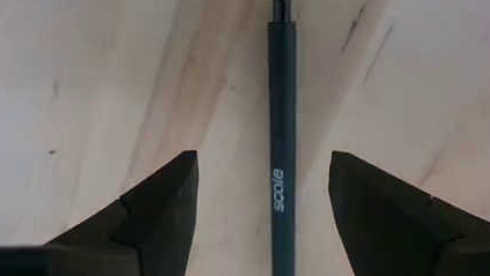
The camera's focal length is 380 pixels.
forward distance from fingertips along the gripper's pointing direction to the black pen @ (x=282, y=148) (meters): 0.033
